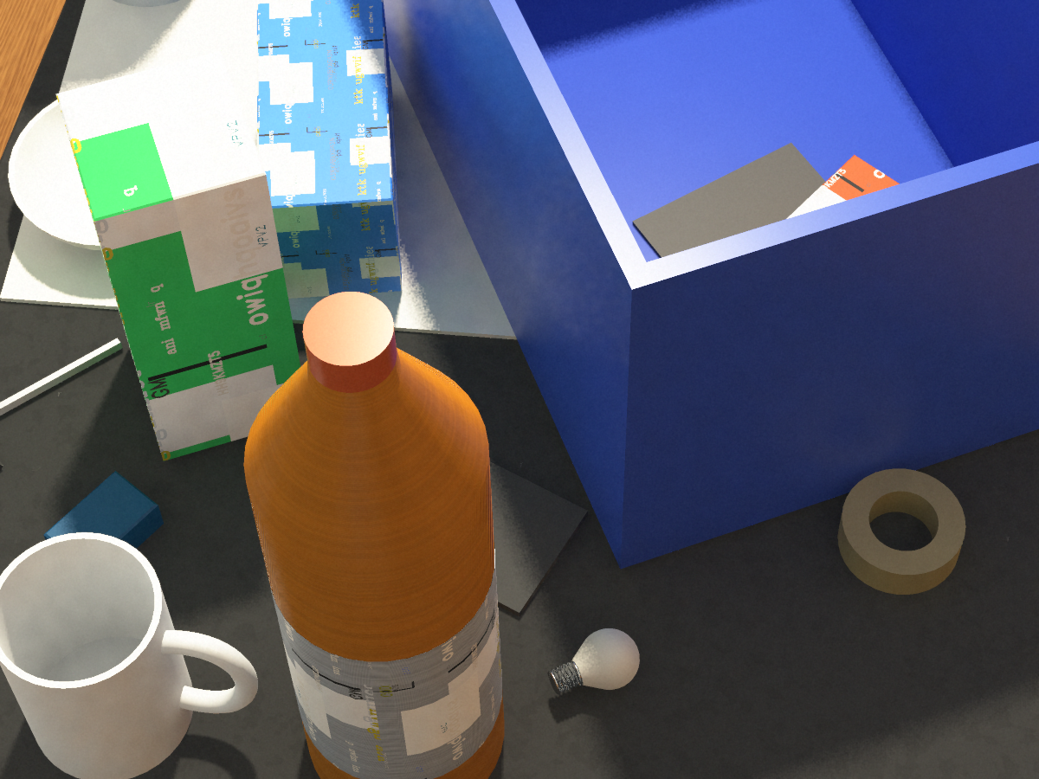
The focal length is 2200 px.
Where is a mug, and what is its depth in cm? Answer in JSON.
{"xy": [88, 632], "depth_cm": 100.0}
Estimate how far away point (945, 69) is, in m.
1.12
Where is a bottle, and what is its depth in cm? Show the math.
Location: (380, 553)
Edges: (261, 544), (493, 530)
Span in pixels = sqrt((493 - 261)^2 + (544 - 530)^2) = 232 px
Actual span ≈ 8.6 cm
Depth = focal length * actual span / span in pixels = 2200 * 8.6 / 232 = 81.6 cm
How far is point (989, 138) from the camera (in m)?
1.10
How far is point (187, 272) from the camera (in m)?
0.95
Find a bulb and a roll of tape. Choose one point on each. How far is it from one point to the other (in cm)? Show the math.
Bulb: at (599, 663), depth ≈ 97.4 cm
Roll of tape: at (910, 500), depth ≈ 103.1 cm
Offset in the image plane ≈ 16.3 cm
Depth offset = 103.1 - 97.4 = 5.7 cm
Distance = sqrt(offset in the image plane^2 + depth offset^2) = sqrt(16.3^2 + 5.7^2) = 17.3 cm
